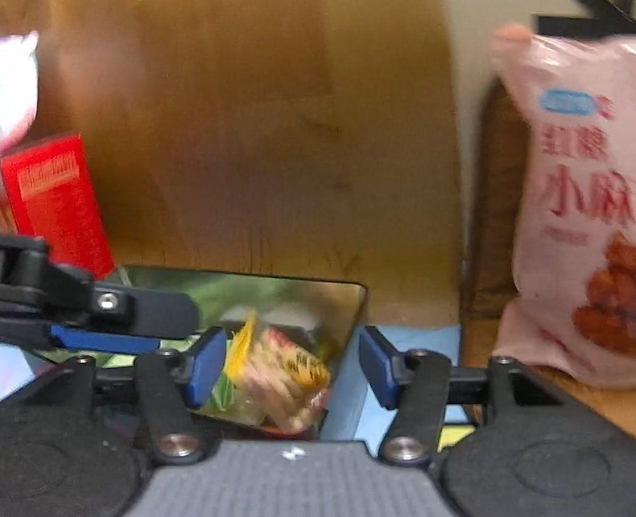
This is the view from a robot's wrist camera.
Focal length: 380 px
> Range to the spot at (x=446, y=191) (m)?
Roughly 0.285 m
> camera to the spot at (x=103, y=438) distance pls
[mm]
Roughly 51 mm
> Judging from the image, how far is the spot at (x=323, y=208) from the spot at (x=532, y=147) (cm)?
Roughly 17.6 cm
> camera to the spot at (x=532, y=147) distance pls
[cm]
Roughly 20.7 cm
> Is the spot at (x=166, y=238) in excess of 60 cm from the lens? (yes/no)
No
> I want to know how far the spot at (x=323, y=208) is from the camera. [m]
Roughly 0.320 m
